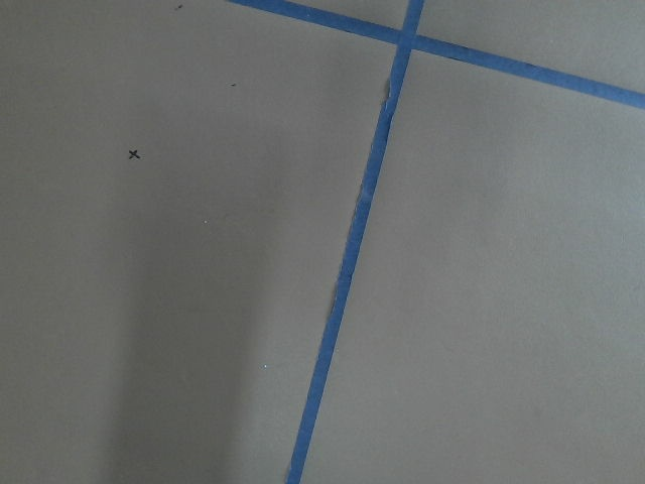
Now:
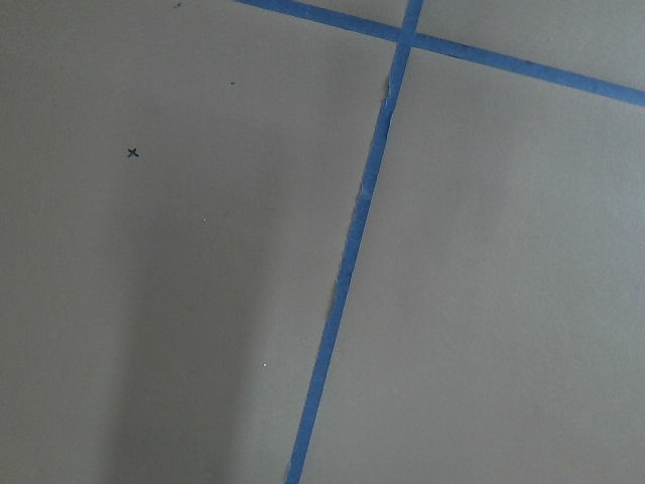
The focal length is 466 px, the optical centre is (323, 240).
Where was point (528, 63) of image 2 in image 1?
[528, 65]
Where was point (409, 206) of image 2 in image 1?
[409, 207]
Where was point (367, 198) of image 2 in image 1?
[367, 199]
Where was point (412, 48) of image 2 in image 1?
[413, 51]
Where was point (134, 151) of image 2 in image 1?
[135, 153]
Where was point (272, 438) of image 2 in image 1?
[272, 439]
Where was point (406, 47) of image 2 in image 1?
[407, 50]
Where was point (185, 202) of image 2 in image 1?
[186, 203]
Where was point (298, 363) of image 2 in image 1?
[299, 364]
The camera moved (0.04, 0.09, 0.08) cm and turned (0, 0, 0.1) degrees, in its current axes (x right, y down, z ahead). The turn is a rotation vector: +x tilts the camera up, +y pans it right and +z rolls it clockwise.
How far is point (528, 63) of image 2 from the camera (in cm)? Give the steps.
Match in image 1: (528, 65)
Lens distortion: small
Without the rotation = (528, 65) rotated by (0, 0, -0.1) degrees = (528, 65)
Shift in y = 65 - 63 = 2 px, too small to triangulate
Estimated depth: about 32.8 cm
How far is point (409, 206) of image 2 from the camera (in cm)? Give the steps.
Match in image 1: (409, 207)
Lens distortion: small
Without the rotation = (409, 207) rotated by (0, 0, -0.1) degrees = (409, 207)
Shift in y = 207 - 206 = 1 px, too small to triangulate
Estimated depth: about 33.4 cm
